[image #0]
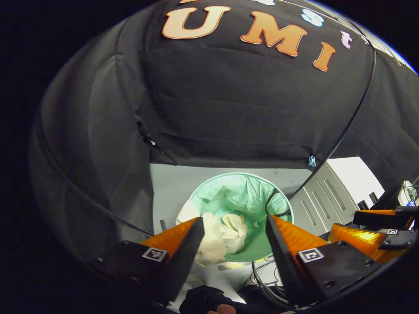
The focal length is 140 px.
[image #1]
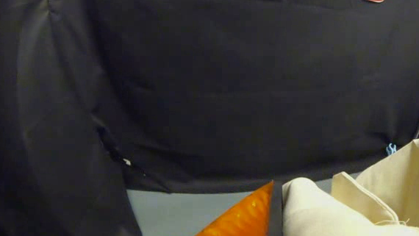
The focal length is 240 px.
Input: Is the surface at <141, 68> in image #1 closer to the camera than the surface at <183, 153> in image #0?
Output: Yes
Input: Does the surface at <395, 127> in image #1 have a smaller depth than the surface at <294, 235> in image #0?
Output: No
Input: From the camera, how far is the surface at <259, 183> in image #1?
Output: 98.2 cm
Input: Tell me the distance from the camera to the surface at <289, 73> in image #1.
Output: 75.8 cm
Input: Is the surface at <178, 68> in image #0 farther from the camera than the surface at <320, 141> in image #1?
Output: No
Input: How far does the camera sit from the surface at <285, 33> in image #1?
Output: 68.8 cm
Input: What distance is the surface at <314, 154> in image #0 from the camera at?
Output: 84.0 cm
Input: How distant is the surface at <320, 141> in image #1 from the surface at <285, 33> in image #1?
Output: 53.5 cm
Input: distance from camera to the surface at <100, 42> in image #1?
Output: 72.5 cm
